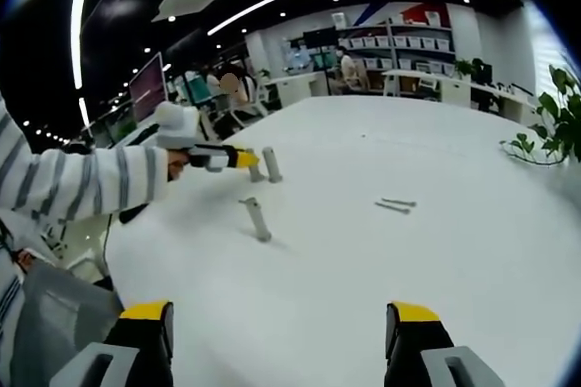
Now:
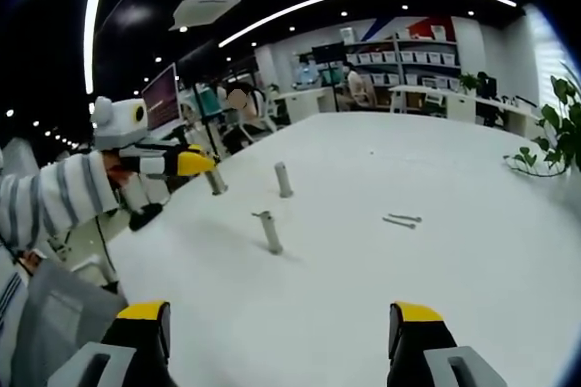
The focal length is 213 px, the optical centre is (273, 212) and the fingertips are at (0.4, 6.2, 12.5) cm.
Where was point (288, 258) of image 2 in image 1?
[277, 246]
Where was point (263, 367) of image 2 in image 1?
[257, 361]
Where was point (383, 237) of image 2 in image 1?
[376, 223]
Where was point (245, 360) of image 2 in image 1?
[239, 354]
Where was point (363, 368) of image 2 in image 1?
[361, 363]
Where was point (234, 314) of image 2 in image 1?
[225, 306]
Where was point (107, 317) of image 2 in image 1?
[103, 314]
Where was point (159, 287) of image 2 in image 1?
[152, 281]
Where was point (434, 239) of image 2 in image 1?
[428, 225]
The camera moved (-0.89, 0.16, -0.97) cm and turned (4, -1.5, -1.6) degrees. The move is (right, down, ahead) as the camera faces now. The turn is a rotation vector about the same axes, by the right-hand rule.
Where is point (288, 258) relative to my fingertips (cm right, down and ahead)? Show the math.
Same point in image 1: (277, 246)
Lens distortion: small
Without the rotation = (277, 246) rotated by (-4, 1.5, 1.6) degrees = (282, 262)
Disparity in x = 282 - 288 = -6 px, too small to triangulate
Estimated depth ≈ 27.3 cm
Right of the camera ≈ 2.0 cm
Down from the camera ≈ 6.1 cm
Offset = (right, down, depth) - fingertips = (2.0, 6.1, 27.3) - (0.4, 6.2, 12.5) = (1.6, -0.1, 14.8) cm
Between the fingers? no
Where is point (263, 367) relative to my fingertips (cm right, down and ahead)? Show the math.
Same point in image 1: (257, 361)
Lens distortion: too large to triangulate
Estimated depth ≈ 16.0 cm
Right of the camera ≈ -0.9 cm
Down from the camera ≈ 14.5 cm
Offset = (right, down, depth) - fingertips = (-0.9, 14.5, 16.0) - (0.4, 6.2, 12.5) = (-1.3, 8.3, 3.5) cm
Between the fingers? no
